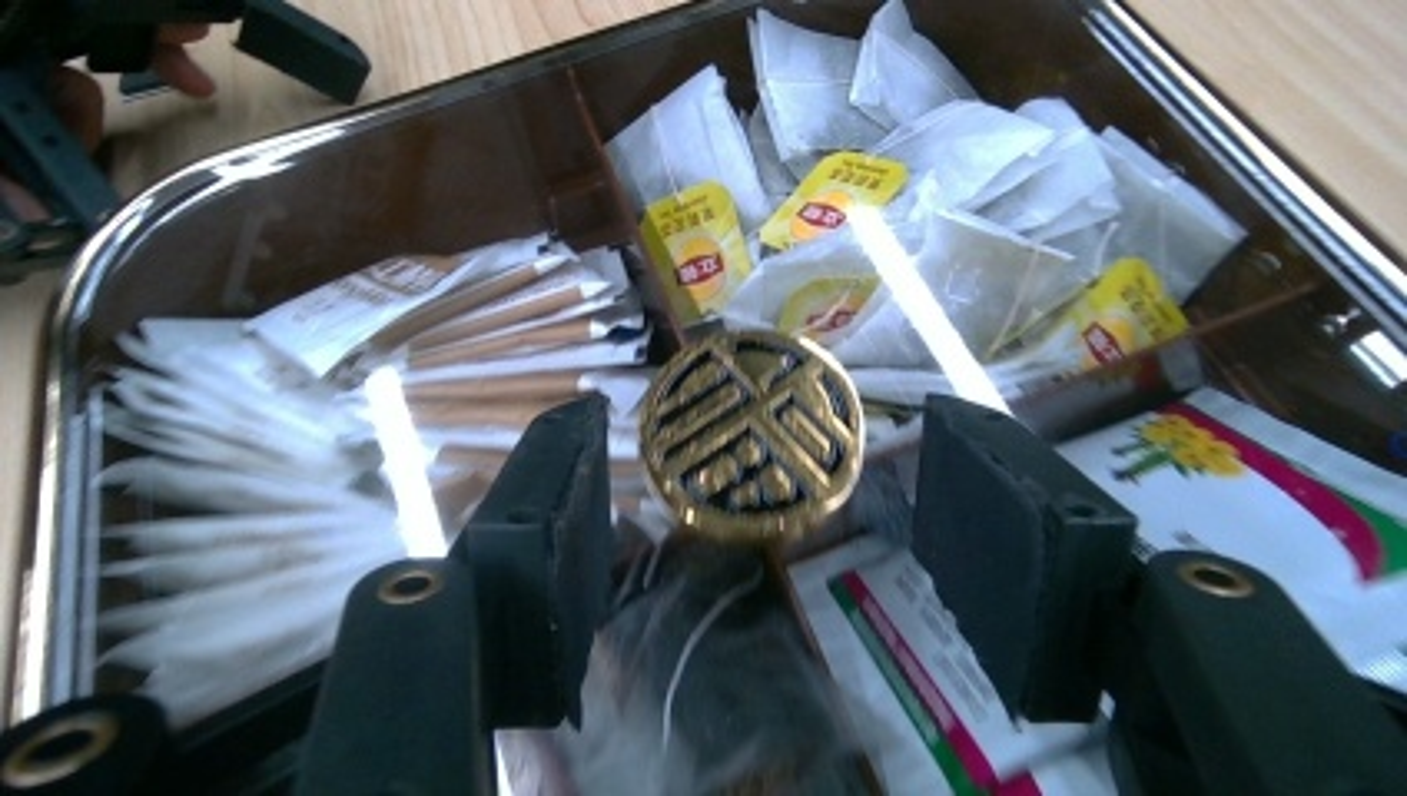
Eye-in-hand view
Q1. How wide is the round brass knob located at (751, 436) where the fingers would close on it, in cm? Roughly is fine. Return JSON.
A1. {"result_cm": 3}

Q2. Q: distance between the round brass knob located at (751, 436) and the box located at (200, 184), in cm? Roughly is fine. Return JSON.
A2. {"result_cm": 15}

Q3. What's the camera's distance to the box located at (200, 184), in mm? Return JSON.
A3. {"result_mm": 170}

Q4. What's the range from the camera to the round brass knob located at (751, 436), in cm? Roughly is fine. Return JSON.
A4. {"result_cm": 11}

